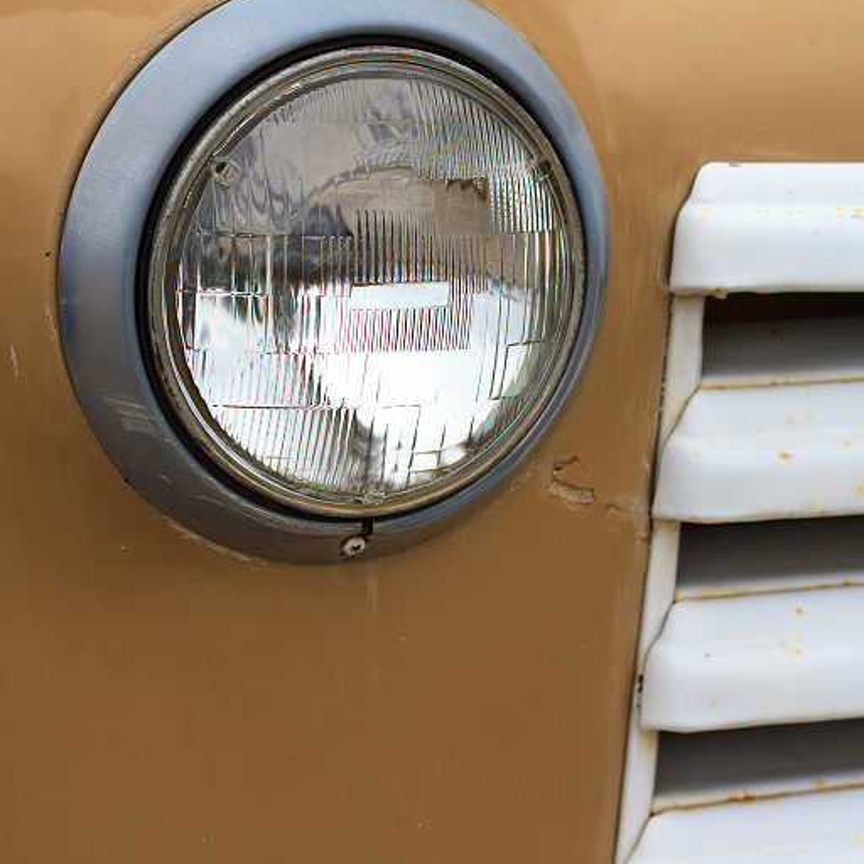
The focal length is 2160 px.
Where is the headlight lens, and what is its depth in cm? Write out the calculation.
Location: (365, 280)
Endpoints: (280, 500), (449, 61)
Apparent size = √((449 - 280)² + (500 - 61)²) = 470 px
Real size ≈ 17.3 cm
Distance = focal length × real size / apparent size = 2160 × 17.3 / 470 = 79.5 cm
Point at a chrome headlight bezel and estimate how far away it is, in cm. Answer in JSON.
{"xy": [154, 159], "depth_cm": 76.9}
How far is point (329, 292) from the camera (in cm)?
78.8
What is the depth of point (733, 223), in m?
0.864
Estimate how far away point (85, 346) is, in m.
0.777
